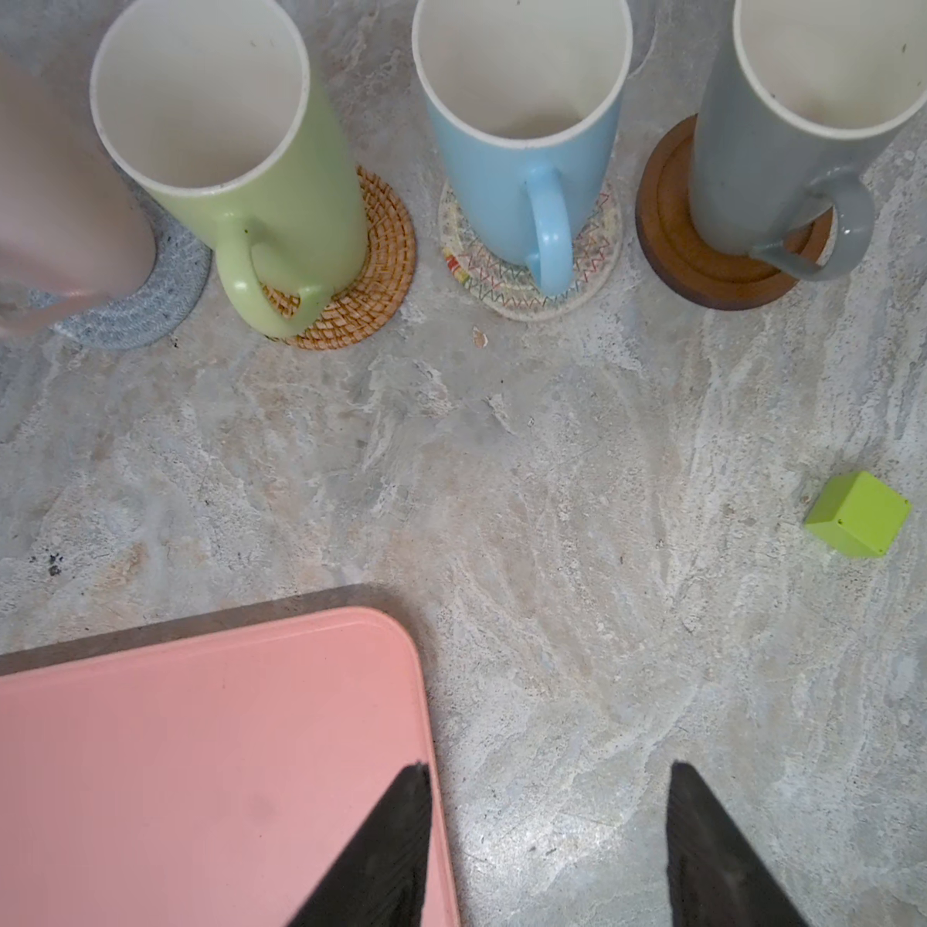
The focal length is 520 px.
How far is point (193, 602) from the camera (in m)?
0.286
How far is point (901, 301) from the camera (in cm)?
30.0
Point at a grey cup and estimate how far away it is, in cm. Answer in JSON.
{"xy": [828, 72], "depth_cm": 23.7}
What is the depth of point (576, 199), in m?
0.230
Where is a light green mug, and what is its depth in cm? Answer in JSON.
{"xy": [215, 120], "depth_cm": 23.1}
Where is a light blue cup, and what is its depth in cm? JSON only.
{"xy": [524, 66], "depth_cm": 23.5}
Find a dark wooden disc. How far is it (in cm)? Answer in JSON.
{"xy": [725, 281], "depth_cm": 29.0}
